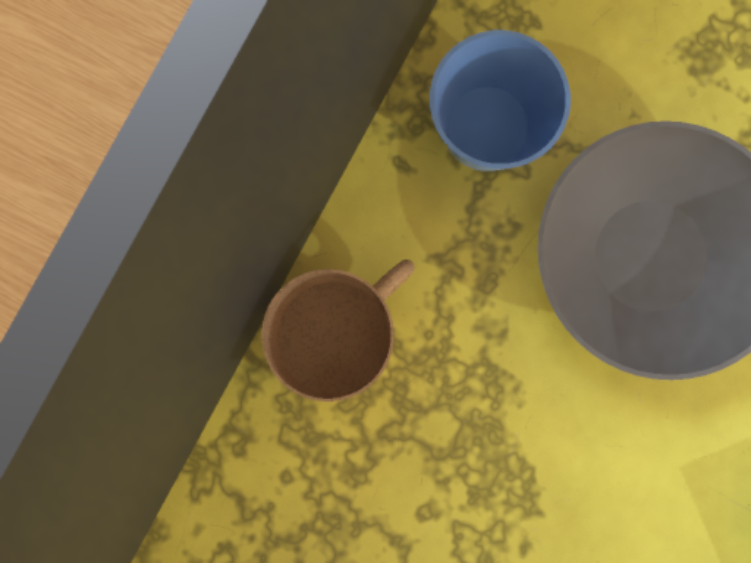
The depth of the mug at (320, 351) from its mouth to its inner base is 7.5 centimetres.
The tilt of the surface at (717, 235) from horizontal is 37 degrees.
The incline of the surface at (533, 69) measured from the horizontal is 80 degrees.
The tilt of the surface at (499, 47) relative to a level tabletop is 80 degrees.
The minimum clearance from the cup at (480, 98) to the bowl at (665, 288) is 2.0 centimetres.
